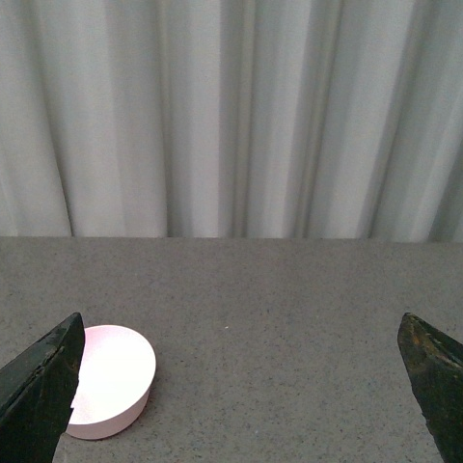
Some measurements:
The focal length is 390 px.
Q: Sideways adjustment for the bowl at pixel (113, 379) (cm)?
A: Left: 10.9 cm
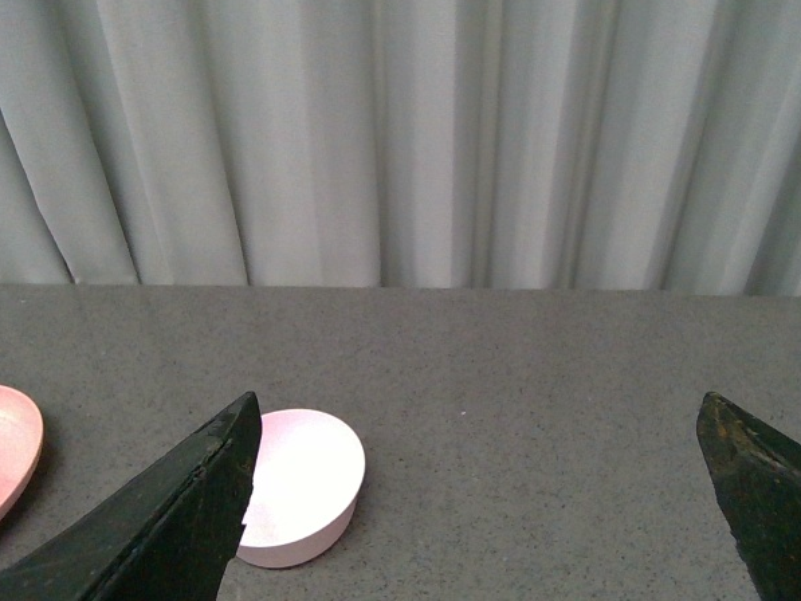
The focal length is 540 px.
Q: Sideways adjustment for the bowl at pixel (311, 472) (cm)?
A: Left: 10.2 cm
